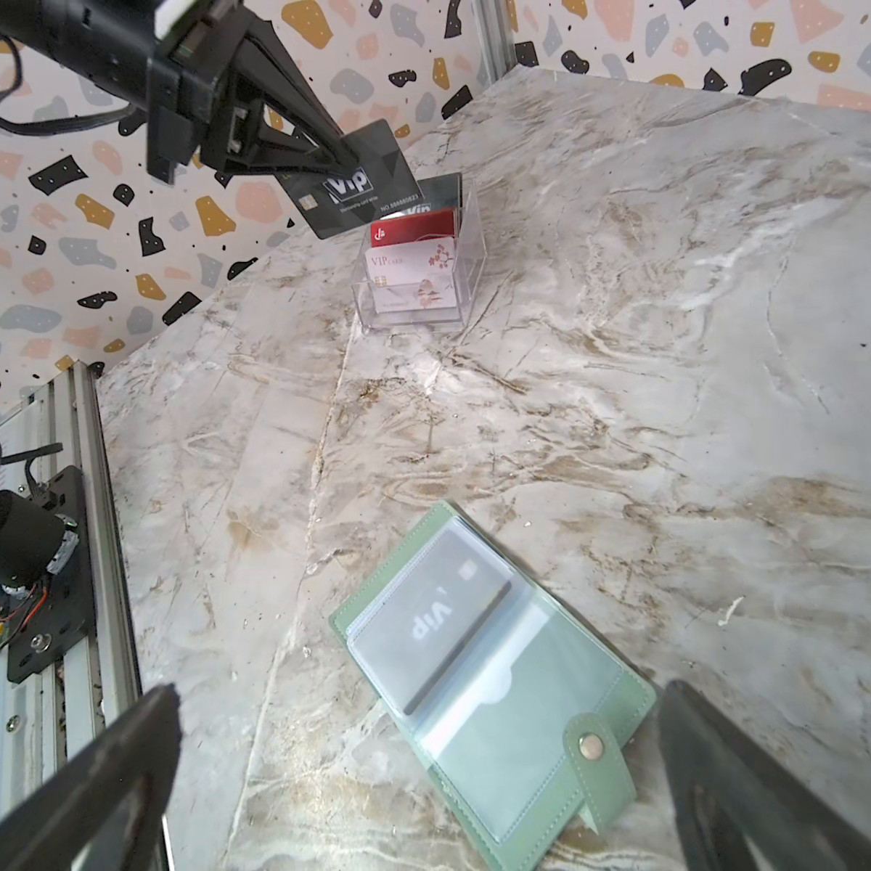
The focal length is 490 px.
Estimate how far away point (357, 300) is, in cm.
49.5
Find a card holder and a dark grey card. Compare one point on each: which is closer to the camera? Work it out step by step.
Card holder: at (533, 724), depth ~ 23.7 cm
Dark grey card: at (358, 194), depth ~ 31.1 cm
Depths: 23.7 < 31.1
Closer: card holder
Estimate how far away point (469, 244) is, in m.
0.427
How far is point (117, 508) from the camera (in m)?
0.452
